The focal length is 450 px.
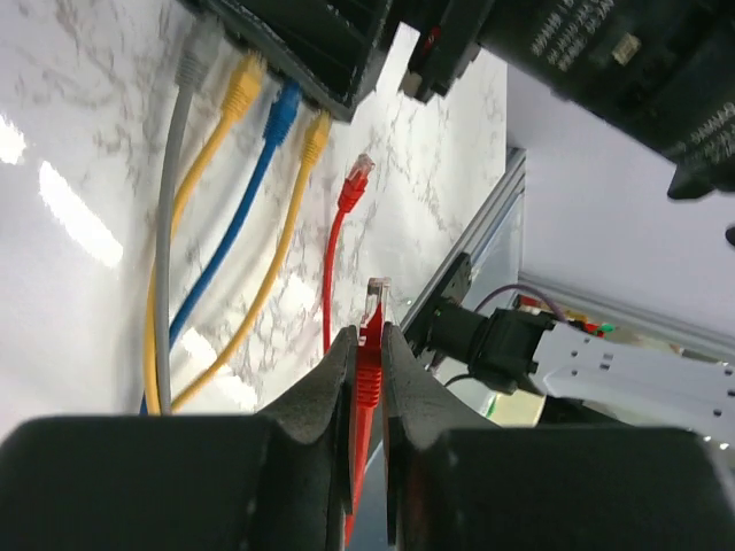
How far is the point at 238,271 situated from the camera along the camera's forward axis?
278 millimetres

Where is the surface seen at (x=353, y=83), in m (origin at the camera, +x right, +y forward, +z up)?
(-0.007, 0.149, 0.065)

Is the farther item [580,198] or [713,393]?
[580,198]

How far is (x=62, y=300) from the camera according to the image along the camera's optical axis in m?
0.196

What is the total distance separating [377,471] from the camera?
1.862 ft

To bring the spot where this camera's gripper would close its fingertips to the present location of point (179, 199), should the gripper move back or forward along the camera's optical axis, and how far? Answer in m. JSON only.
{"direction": "forward", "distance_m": 0.070}

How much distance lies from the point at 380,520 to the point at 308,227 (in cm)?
50.5

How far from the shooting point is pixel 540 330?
0.455 meters

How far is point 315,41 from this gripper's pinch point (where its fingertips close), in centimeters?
10.2

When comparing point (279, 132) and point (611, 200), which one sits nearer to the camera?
point (279, 132)

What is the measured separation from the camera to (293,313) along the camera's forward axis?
0.336 metres

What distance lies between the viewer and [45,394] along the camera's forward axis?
0.203 m

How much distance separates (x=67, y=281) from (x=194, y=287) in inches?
2.27

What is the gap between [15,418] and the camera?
0.195 m

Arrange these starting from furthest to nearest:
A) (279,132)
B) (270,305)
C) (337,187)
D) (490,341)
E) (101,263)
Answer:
(490,341) → (337,187) → (270,305) → (279,132) → (101,263)

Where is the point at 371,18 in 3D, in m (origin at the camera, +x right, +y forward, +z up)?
(-0.001, 0.136, 0.079)

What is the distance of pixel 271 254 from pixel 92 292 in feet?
0.368

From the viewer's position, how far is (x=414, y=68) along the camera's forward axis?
0.508 feet

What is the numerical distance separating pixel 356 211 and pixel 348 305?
0.280 ft

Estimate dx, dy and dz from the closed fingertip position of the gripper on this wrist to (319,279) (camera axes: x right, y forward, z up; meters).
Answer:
(-0.041, 0.201, 0.017)

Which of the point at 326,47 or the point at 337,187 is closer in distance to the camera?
the point at 326,47

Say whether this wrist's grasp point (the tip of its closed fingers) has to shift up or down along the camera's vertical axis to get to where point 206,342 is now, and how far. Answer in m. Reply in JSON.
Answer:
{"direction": "down", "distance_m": 0.021}

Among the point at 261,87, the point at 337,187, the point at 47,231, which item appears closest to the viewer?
the point at 47,231

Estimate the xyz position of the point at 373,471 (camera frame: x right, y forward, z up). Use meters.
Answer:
(-0.001, 0.557, -0.240)

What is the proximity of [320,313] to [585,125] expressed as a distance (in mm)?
463

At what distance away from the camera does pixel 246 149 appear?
0.831ft

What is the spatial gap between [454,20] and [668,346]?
2.678ft
